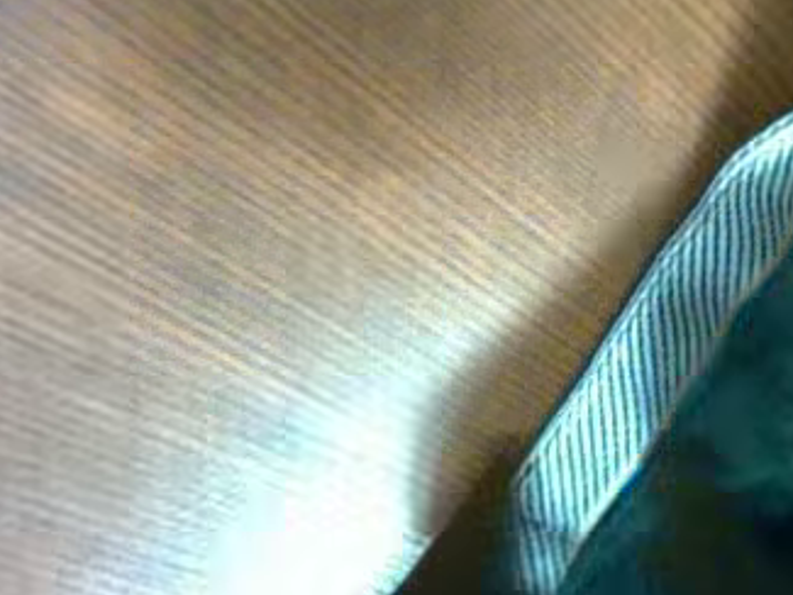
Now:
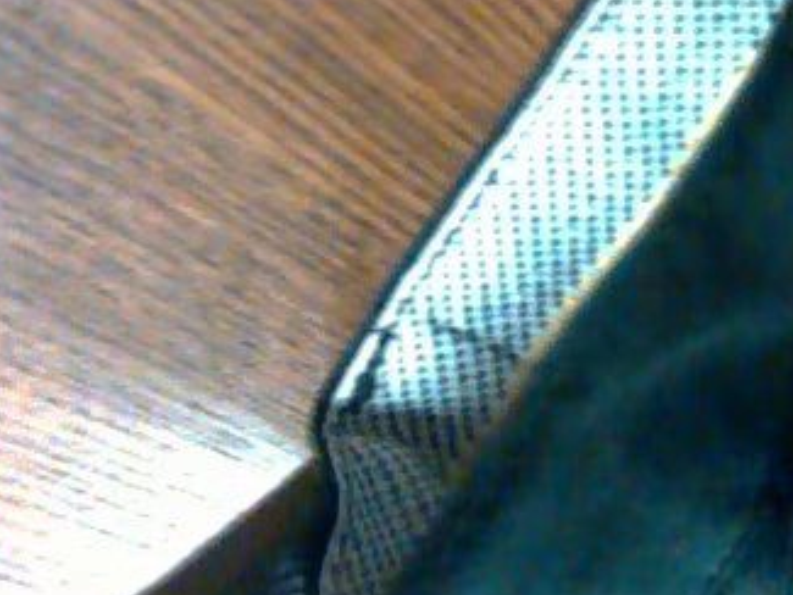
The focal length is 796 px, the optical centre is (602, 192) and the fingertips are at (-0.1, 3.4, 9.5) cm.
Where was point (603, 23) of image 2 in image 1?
[620, 339]
